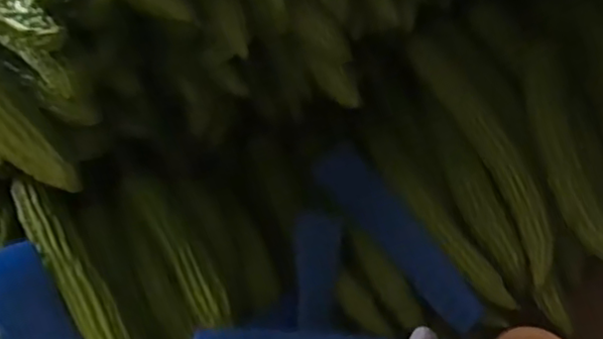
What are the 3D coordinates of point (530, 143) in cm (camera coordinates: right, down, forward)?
(23.8, -2.7, 63.5)

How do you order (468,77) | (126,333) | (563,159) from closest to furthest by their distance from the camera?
(126,333) < (563,159) < (468,77)

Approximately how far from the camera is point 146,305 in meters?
0.606

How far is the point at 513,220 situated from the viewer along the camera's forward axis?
0.639m

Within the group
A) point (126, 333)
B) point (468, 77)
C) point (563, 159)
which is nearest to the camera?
point (126, 333)

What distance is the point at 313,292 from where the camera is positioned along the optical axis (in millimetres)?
634

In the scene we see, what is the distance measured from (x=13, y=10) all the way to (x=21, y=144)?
11.1 cm

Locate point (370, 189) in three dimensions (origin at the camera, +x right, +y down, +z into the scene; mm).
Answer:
(76, 22, 680)

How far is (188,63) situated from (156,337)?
26.0 centimetres

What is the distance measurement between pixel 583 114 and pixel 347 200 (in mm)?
262

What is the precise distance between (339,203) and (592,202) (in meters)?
0.264

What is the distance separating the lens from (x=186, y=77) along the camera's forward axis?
643mm

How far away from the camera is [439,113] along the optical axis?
0.681 metres

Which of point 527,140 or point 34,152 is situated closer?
point 34,152

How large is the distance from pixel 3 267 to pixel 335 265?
0.295m

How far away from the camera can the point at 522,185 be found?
63.3 cm

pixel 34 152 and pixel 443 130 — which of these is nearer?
pixel 34 152

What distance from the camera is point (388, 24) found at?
25.62 inches

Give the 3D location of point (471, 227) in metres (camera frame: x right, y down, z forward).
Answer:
(0.181, 0.061, 0.653)

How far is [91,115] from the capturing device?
56.8cm

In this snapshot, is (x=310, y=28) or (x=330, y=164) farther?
(x=330, y=164)

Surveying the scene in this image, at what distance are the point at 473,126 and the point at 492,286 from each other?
168 mm

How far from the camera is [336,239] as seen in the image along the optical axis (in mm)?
672
